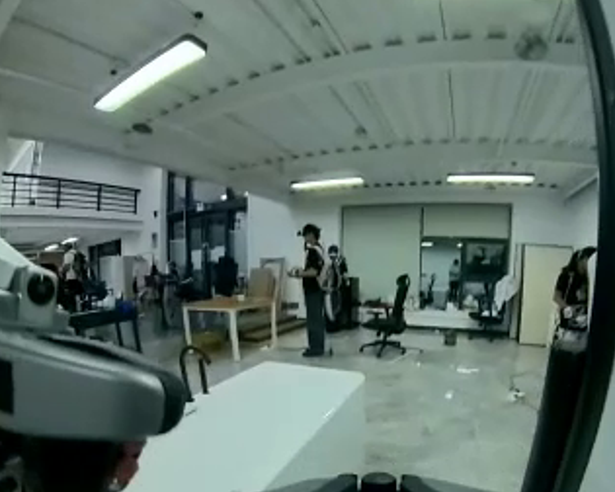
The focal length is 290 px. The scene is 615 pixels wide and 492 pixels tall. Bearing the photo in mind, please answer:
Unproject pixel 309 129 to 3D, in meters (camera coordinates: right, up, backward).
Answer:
(-0.010, 1.492, -3.930)

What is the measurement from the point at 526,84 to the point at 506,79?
0.208 m

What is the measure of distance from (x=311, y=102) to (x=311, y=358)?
3.138m

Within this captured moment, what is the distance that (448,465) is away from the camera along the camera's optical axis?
1353mm

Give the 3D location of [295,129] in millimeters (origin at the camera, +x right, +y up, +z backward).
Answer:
(-180, 1484, -3930)

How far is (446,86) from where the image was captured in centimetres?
262.2

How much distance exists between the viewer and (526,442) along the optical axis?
4.605 feet

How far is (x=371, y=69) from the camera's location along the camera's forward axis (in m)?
2.274

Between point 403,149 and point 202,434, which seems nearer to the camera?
point 202,434

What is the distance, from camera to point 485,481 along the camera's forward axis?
44.41 inches

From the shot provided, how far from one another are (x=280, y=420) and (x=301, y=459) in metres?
0.259

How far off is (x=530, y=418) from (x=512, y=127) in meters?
3.268

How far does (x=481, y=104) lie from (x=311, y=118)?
1886mm

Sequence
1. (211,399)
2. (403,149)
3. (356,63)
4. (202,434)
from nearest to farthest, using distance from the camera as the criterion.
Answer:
(202,434) → (211,399) → (356,63) → (403,149)

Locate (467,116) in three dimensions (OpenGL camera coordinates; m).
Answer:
(1.687, 1.568, -3.047)

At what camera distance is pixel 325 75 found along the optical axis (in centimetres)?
247.3

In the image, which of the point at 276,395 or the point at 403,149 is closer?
the point at 276,395

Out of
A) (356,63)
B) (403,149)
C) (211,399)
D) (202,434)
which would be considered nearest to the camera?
(202,434)

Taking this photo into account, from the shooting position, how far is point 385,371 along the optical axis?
10.537 ft

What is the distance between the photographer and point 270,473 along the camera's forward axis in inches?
30.68

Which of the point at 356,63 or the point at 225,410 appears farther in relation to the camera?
the point at 356,63

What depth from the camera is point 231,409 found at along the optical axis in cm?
128.4

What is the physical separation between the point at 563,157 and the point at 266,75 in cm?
366.0
